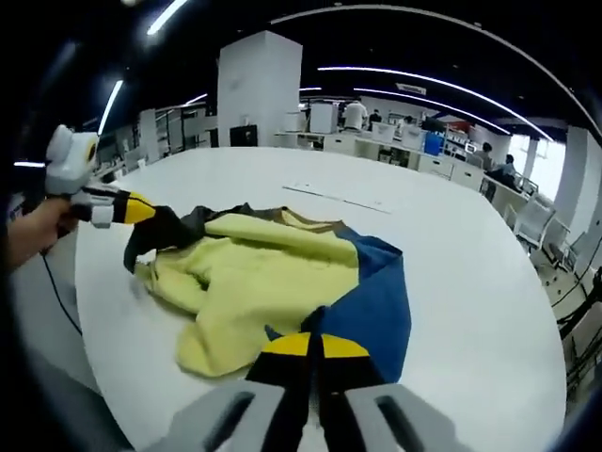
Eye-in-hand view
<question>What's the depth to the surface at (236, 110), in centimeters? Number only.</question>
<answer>239.4</answer>
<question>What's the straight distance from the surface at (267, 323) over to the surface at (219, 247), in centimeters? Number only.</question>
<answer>17.2</answer>
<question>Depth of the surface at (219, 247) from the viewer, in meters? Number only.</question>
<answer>0.291</answer>
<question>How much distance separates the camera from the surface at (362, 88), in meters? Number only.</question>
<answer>4.762</answer>
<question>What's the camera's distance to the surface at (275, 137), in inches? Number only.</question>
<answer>105.1</answer>
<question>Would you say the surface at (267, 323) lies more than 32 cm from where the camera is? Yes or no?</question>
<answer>no</answer>
